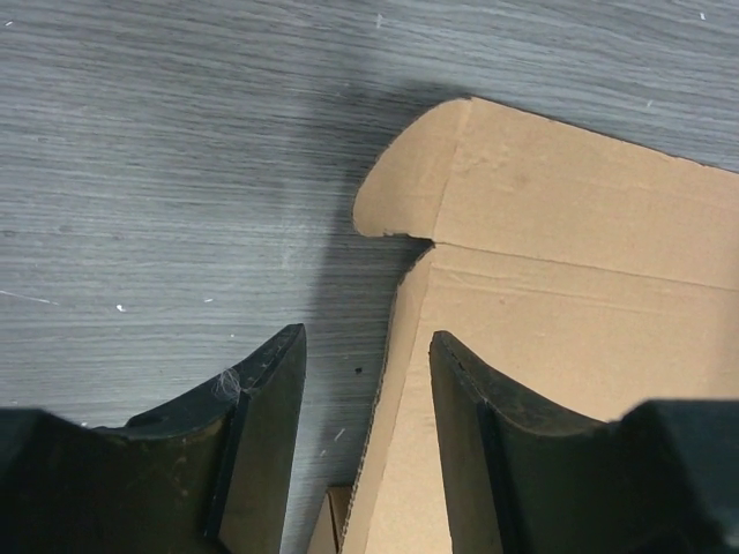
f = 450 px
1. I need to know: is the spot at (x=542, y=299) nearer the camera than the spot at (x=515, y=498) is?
no
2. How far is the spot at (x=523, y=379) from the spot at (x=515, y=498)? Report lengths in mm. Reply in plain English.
178 mm or so.
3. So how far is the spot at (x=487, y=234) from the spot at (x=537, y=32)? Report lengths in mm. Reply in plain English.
~81 mm
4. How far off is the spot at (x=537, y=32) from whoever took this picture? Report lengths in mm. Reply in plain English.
It's about 172 mm away.
